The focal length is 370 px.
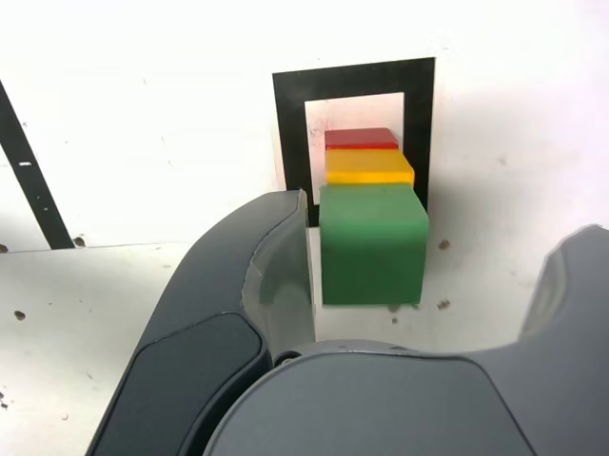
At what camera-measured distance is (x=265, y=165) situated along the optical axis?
25.1 centimetres

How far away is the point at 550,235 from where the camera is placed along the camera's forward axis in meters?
0.267

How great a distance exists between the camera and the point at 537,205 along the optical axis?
25.7 centimetres

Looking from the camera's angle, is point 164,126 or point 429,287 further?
point 429,287

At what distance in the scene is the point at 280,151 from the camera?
0.807 feet

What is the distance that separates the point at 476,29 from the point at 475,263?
0.524ft

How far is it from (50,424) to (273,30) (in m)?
0.439

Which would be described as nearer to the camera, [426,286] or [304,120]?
[304,120]

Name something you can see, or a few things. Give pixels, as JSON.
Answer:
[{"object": "green cube", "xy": [371, 242]}]

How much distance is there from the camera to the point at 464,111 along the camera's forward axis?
231 mm

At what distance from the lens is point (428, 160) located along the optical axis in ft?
0.804

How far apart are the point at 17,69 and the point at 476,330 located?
379 millimetres

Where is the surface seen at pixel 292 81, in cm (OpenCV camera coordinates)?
(-0.5, -9.0, 22.6)

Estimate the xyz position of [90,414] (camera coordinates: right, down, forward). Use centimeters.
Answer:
(-21.6, 19.1, 37.6)

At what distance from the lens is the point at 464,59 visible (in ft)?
0.712

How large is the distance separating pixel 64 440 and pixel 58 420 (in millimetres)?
33

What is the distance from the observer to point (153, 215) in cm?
27.0

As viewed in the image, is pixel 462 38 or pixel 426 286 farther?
pixel 426 286
